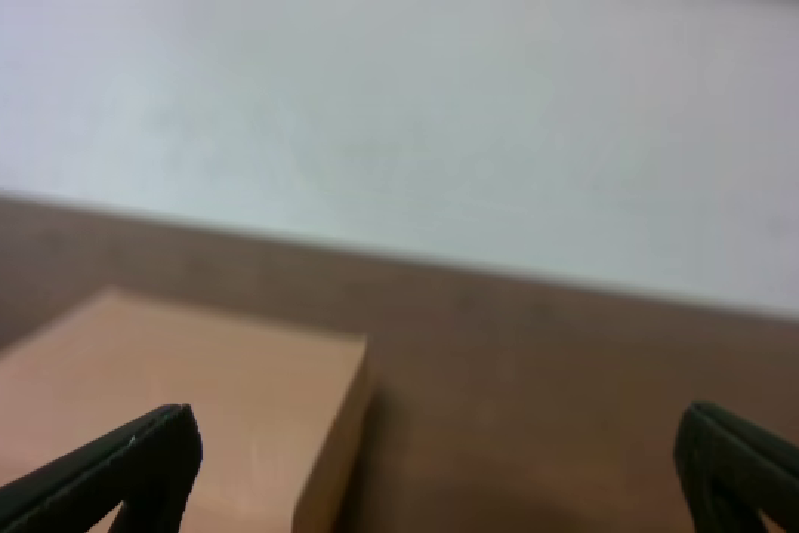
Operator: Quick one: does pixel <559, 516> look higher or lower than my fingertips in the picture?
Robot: In the picture, pixel <559, 516> appears lower than the fingertips.
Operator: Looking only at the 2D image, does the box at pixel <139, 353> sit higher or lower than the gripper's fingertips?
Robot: The box at pixel <139, 353> is higher in the 2D image.
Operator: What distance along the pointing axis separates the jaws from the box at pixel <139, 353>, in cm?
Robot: That'd be 16.4 cm.
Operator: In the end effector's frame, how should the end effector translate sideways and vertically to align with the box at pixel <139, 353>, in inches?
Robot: Go 6.8 in left and 3.8 in down.
